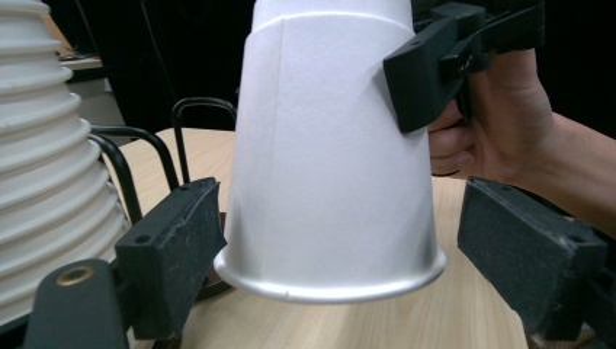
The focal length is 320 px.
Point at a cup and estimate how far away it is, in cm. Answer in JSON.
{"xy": [327, 167], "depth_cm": 9.4}
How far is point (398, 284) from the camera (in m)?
0.098
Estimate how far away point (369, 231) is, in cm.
9.6
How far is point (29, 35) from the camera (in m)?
0.115
